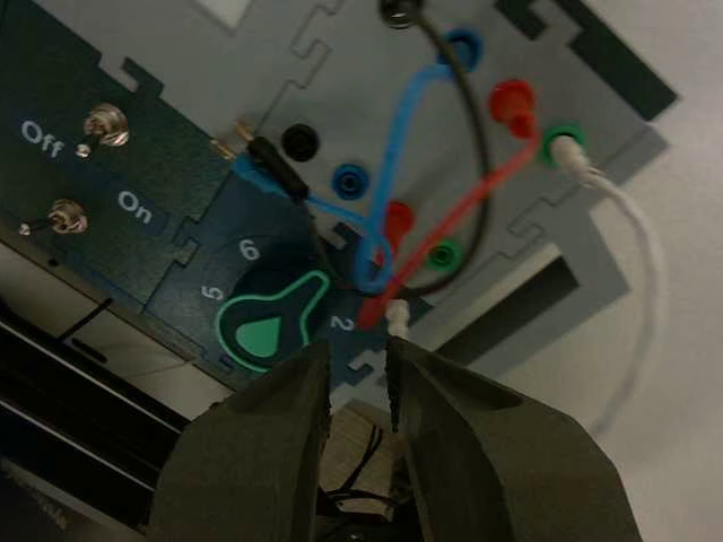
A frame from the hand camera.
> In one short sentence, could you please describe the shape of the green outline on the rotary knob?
It is a teardrop-like shape, rounded at one end and narrowing into a pointer at the other.
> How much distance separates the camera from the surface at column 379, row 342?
about 21.9 cm
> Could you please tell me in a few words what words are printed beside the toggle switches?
"Off" and "On"
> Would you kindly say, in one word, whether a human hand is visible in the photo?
No
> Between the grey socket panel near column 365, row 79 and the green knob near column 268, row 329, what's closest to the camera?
the grey socket panel
